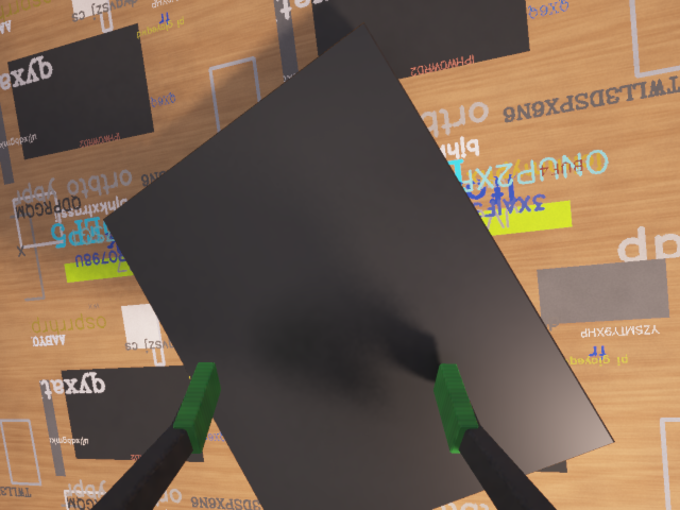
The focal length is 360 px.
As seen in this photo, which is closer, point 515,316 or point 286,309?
point 515,316

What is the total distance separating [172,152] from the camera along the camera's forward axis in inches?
7.92

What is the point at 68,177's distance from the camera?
0.218m

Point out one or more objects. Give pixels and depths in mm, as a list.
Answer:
- box (347, 298): 160 mm

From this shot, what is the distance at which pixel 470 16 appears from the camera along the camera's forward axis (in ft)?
0.533

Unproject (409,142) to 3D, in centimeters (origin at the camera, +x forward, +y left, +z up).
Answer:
(14.9, -2.8, 4.6)

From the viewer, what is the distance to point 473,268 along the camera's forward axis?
0.148 meters

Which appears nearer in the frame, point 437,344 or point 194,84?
point 437,344

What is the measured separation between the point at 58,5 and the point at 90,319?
0.184 m

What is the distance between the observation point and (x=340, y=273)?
160 millimetres

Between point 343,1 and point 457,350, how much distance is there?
16.9 cm

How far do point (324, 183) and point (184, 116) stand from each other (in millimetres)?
98

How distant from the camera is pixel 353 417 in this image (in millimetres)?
165

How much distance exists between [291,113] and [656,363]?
0.192 m

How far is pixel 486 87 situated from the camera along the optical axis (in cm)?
16.4

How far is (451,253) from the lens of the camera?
0.489 feet

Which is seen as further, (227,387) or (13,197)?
(13,197)

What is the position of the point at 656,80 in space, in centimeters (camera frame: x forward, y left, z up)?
(14.9, -13.0, 7.2)
